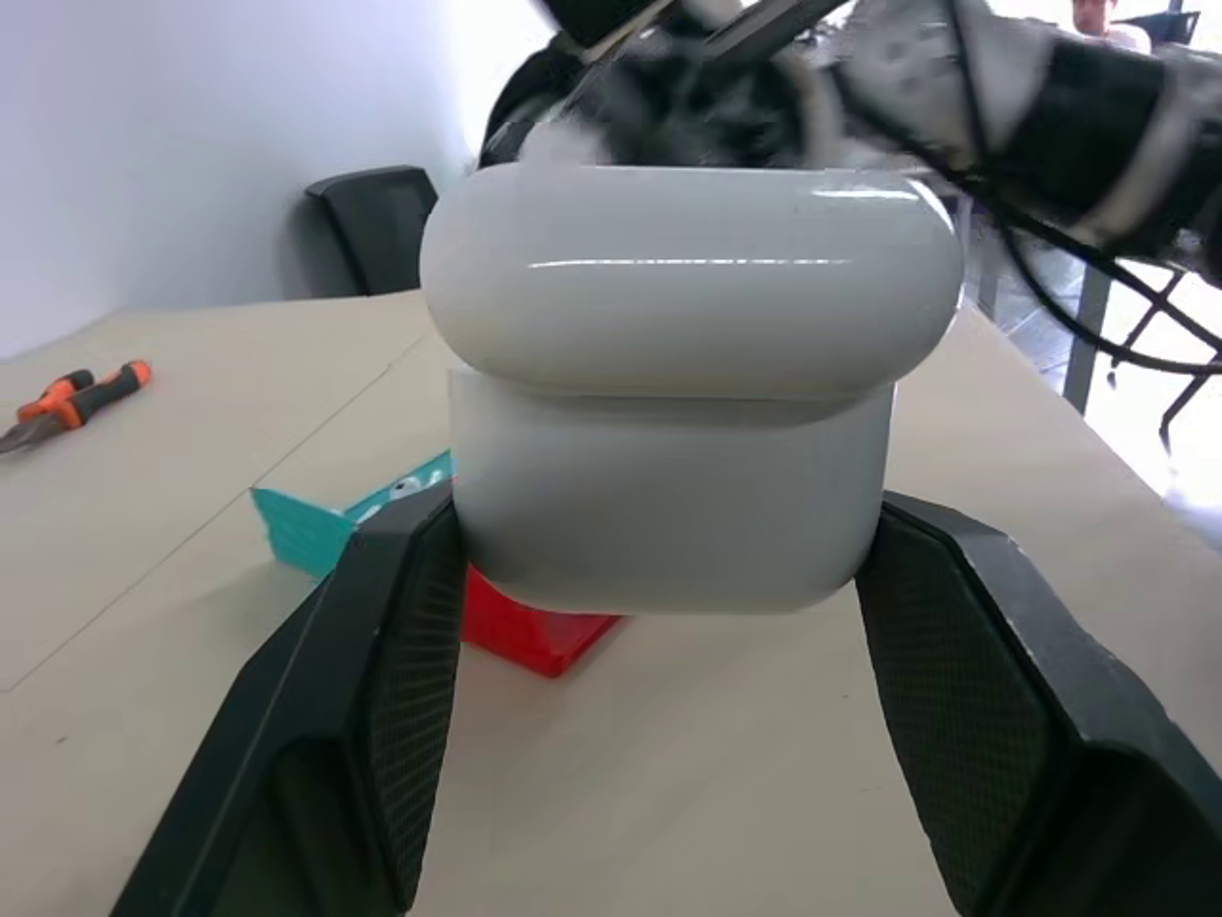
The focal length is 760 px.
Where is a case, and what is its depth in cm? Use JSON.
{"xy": [686, 381], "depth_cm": 7.4}
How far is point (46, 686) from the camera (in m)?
0.270
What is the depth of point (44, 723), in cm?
25.3
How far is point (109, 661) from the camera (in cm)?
28.0
